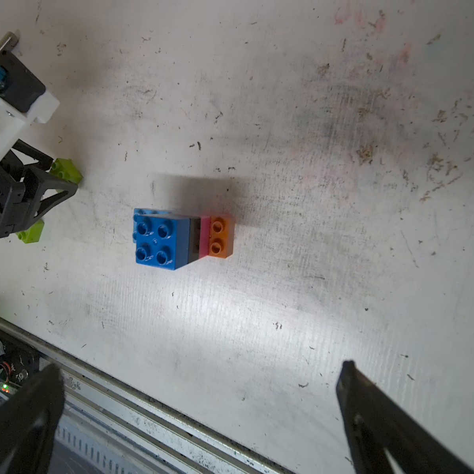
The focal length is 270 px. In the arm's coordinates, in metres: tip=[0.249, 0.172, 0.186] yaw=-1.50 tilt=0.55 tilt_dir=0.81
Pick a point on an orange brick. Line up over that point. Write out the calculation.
Orange brick: pixel (221, 222)
Where the gripper would land: (272, 276)
Error right in the picture ≈ -0.035 m
Error up in the picture ≈ 0.050 m
Picture right, in the arm's axes = (cos(yaw), sin(yaw)) = (cos(-1.50), sin(-1.50)) = (0.071, -0.997)
Picture up, in the arm's axes = (-sin(yaw), cos(yaw)) = (0.997, 0.071)
Move = error right × picture right + error up × picture up = -0.035 × (0.071, -0.997) + 0.050 × (0.997, 0.071) = (0.047, 0.038) m
New position = tip + move = (0.249, 0.172) + (0.047, 0.038) = (0.296, 0.210) m
Length of the move = √(0.047² + 0.038²) = 0.060 m
Lined up before the move (within 0.02 m)? 0.060 ≥ 0.02, so no
